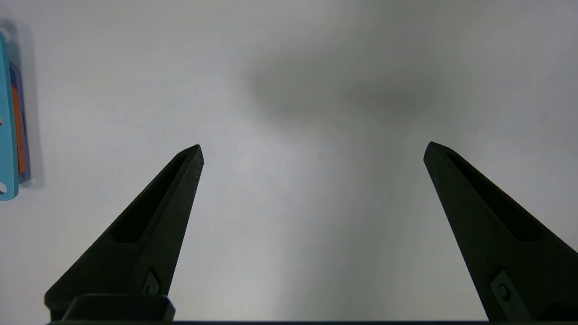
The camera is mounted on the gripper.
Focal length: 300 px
Q: which is deeper the spot at pixel <296, 304> or the spot at pixel <169, 18>
a: the spot at pixel <169, 18>
b: the spot at pixel <296, 304>
A: b
Q: Work out how far the spot at pixel <56, 254> is from the camera's viewpoint.
a: 0.11 metres
b: 0.24 metres
A: b
Q: I'd like the distance from the camera to the spot at pixel <483, 222>.
a: 0.09 metres
b: 0.17 metres
c: 0.32 metres
A: a
Q: I want to know how far the spot at pixel <360, 52> is from the camera.
a: 0.19 metres
b: 0.29 metres
A: a
Q: From the camera, how far is the spot at pixel <69, 84>?
a: 0.40 metres
b: 0.20 metres
A: b
Q: At what distance from the camera does the spot at pixel <32, 142> appear?
a: 0.32 metres
b: 0.21 metres
A: b
